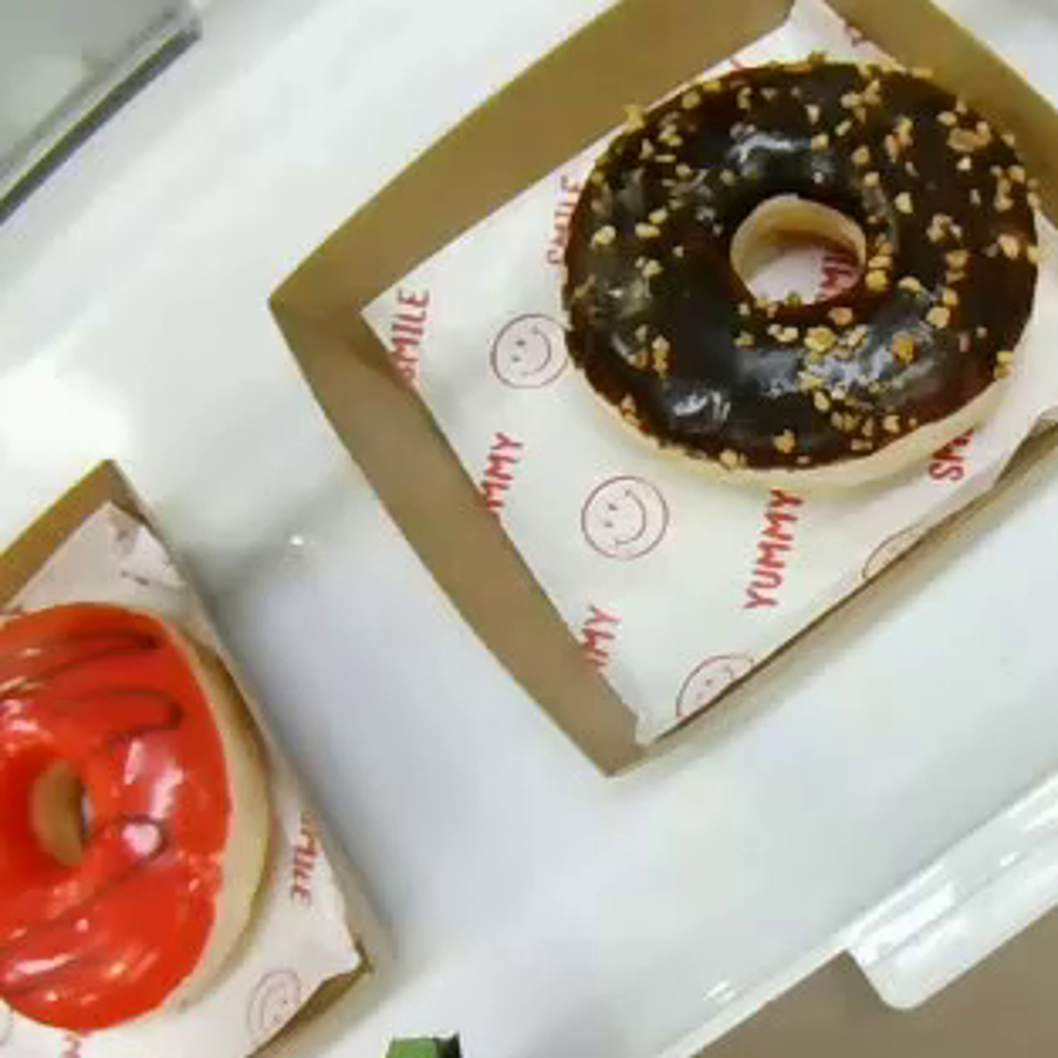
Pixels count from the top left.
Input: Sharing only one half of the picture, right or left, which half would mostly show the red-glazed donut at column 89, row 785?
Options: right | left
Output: left
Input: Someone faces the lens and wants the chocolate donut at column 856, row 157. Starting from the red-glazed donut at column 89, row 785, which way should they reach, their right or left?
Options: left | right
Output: left
